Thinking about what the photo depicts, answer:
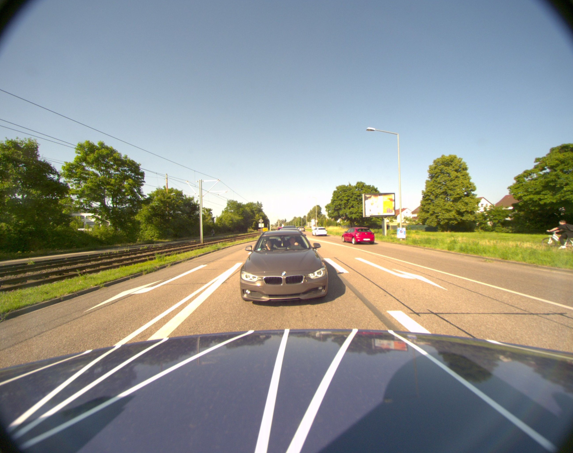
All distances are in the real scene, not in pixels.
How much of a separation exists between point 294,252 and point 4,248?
22960 mm

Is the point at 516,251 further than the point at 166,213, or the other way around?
the point at 166,213

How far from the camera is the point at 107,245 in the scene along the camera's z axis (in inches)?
884

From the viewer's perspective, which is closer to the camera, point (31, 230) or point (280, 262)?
point (280, 262)

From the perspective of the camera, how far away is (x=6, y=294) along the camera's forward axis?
6.09m

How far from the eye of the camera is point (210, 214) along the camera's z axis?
4900 centimetres

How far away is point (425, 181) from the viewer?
4235cm

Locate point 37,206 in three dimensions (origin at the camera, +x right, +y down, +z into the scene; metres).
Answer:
(-20.07, -1.63, 16.38)

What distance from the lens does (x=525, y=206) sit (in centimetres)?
2738

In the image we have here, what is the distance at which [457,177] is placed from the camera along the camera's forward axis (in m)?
36.7

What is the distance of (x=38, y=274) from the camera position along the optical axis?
9298mm

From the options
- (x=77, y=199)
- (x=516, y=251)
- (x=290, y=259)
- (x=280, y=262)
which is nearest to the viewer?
(x=280, y=262)

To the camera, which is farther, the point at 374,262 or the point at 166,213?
the point at 166,213

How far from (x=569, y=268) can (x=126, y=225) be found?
34.6 metres

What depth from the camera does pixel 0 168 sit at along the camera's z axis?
47.5 ft

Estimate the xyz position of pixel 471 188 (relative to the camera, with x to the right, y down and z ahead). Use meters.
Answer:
(33.54, -6.90, 36.39)

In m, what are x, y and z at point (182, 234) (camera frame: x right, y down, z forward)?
(-18.85, 1.57, 36.63)

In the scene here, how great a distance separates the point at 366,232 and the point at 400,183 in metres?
6.06

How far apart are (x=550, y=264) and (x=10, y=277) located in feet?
69.3

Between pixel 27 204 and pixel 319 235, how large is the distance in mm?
29469

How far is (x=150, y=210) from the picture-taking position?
31630 mm

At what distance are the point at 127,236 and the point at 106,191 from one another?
571 cm

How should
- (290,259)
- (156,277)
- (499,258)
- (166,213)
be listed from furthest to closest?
(166,213)
(499,258)
(156,277)
(290,259)
